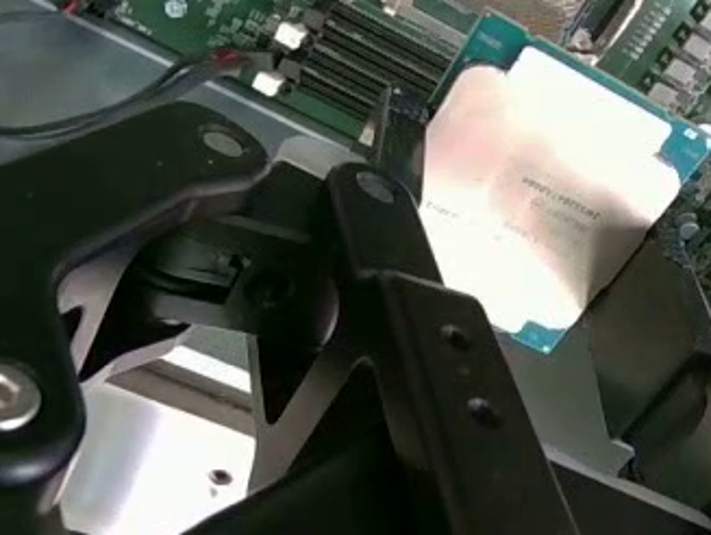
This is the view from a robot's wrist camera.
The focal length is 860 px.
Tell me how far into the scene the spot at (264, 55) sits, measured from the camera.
29.9 cm
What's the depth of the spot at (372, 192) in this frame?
11.2 cm
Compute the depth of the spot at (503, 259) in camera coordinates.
15.3 cm
